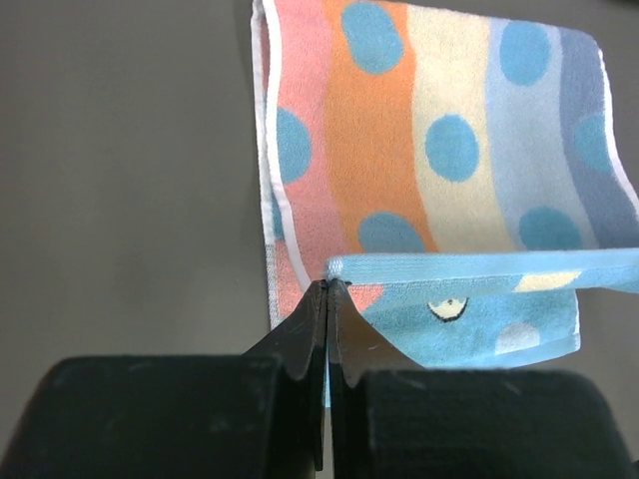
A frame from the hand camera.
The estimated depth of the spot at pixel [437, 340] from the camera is 26.9 cm.
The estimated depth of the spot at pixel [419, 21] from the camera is 25.9 cm.
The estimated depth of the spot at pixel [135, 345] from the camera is 20.9 cm.
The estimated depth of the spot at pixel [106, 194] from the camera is 20.4 cm.
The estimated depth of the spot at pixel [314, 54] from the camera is 23.3 cm.
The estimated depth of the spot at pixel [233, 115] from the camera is 22.5 cm.
